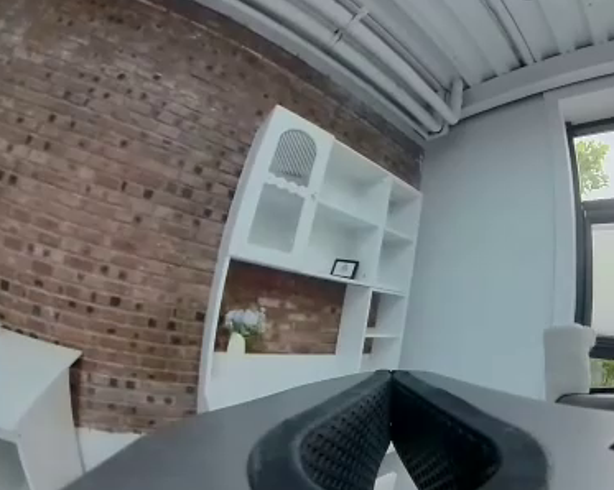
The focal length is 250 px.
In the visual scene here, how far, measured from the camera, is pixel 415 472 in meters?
0.072

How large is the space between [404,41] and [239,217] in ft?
4.829

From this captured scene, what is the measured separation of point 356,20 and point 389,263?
1311 mm

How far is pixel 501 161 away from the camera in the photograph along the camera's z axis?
1142 millimetres

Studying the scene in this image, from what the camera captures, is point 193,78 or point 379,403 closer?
point 379,403

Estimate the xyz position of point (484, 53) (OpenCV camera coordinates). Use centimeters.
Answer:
(101.9, -125.6, 106.4)

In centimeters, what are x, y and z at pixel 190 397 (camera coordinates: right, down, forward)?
(-55.0, 65.2, 101.8)

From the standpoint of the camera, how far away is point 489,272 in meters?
1.068

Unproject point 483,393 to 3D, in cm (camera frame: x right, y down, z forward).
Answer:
(6.2, 5.8, 6.8)

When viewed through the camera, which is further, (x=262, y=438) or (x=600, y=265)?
(x=600, y=265)

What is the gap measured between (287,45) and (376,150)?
844mm

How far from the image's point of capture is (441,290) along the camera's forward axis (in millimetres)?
1312

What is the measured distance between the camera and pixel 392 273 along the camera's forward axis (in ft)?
4.403

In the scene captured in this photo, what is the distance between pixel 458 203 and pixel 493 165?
32.9cm

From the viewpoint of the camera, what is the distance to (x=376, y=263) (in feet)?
3.787

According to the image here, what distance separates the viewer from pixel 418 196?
1325 millimetres

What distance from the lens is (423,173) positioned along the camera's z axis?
66.87 inches

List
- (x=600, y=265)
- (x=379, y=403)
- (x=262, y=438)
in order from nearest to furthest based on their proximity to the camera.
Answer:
(x=262, y=438), (x=379, y=403), (x=600, y=265)

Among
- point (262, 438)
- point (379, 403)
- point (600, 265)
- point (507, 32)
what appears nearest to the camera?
point (262, 438)

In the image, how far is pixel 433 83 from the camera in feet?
4.743

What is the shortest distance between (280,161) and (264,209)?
0.196 metres

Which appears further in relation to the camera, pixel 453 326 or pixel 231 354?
pixel 453 326

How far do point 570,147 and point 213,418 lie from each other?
1.902 meters
